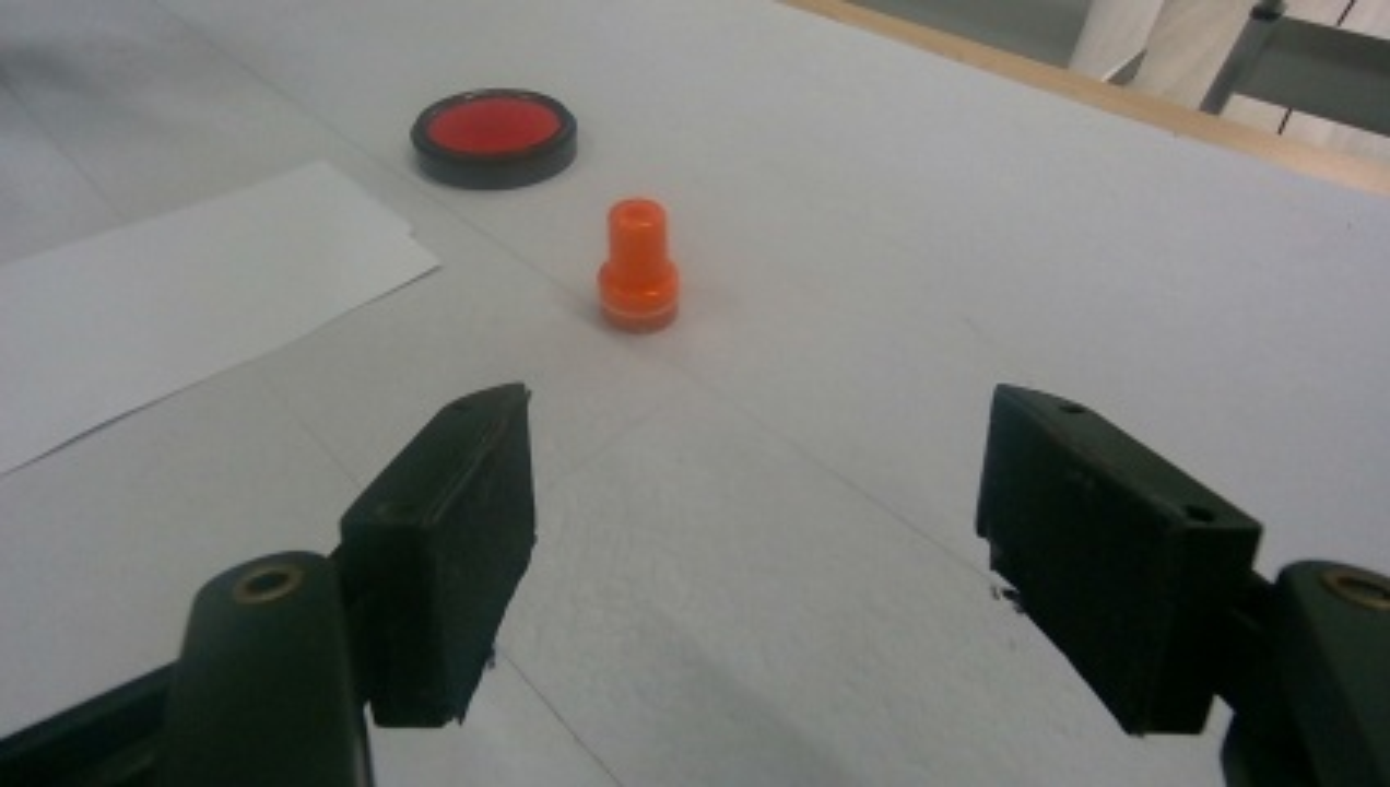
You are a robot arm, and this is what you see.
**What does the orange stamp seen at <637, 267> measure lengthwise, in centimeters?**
approximately 4.0 centimeters

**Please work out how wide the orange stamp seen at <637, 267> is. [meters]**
approximately 0.021 meters

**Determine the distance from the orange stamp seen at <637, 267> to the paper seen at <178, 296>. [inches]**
approximately 6.1 inches

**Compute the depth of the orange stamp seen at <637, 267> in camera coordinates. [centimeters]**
approximately 21.7 centimeters

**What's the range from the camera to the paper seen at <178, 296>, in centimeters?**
approximately 23.6 centimeters

